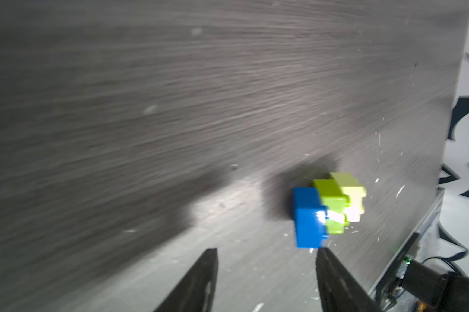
**left shift needed to align gripper with the small blue brick at 308,208?**
no

**How much more must the gripper move forward for its fingers to be level with the small blue brick at 308,208? Give it in cm.**
3.5cm

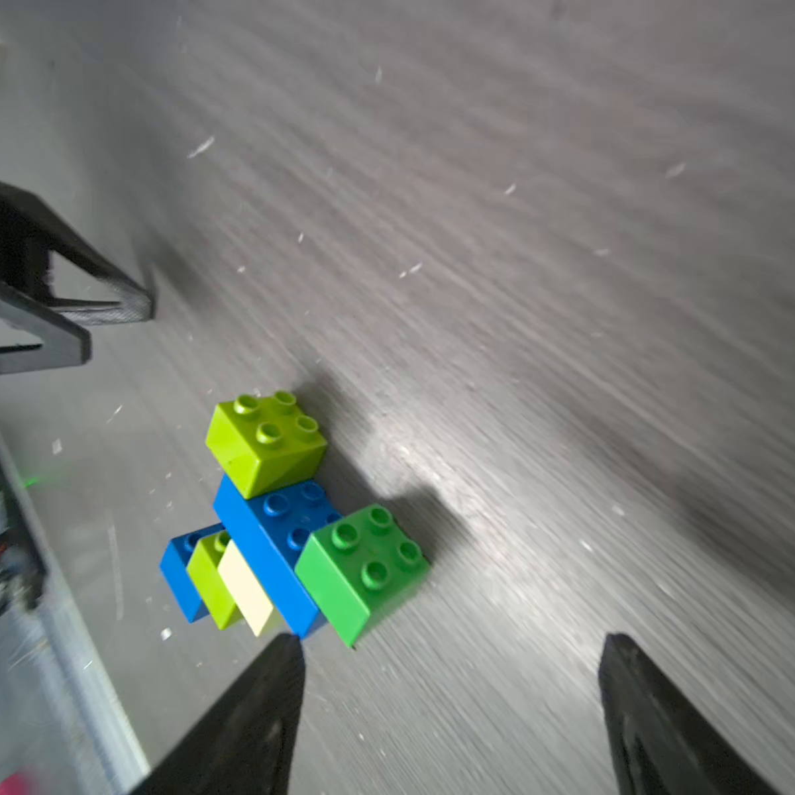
**left shift needed to align gripper with the wide blue brick at 270,523?**
yes

**How much more must the gripper move forward for its fingers to be level with the wide blue brick at 270,523? Give it in cm.**
6.9cm

